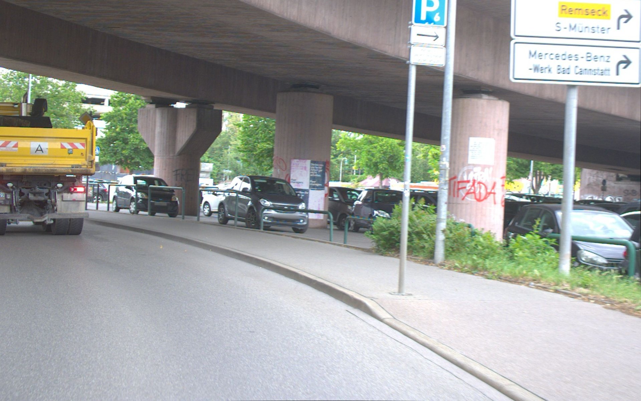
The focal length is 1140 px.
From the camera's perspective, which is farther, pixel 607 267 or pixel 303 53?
pixel 303 53

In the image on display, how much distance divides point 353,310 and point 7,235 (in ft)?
49.7

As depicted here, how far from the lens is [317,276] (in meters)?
16.1

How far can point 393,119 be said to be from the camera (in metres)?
56.3

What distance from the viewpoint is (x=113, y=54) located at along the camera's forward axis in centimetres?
4380

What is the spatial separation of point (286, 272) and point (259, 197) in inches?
575

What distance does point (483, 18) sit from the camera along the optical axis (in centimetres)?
3385

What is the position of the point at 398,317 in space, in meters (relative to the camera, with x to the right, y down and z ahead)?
(0.85, 1.28, 12.14)

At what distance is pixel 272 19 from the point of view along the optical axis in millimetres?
27467

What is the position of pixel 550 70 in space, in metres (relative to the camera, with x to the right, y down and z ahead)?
(3.34, -1.79, 16.46)

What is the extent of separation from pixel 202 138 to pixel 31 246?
25603mm

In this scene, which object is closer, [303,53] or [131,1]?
[131,1]

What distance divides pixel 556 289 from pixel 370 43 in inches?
617

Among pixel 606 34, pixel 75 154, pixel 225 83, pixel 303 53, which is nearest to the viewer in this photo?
pixel 606 34

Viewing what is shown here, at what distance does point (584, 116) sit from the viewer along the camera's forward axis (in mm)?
42196

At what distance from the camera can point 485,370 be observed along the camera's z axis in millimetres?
8859

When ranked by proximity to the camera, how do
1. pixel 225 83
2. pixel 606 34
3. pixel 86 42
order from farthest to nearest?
pixel 225 83 → pixel 86 42 → pixel 606 34

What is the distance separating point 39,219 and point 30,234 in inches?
19.3

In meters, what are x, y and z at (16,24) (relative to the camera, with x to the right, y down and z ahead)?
(-10.49, -5.92, 39.77)

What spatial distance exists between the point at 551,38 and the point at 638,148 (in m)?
40.3

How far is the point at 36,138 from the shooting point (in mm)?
25874

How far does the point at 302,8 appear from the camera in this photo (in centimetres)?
2704

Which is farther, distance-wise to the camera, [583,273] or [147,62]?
[147,62]
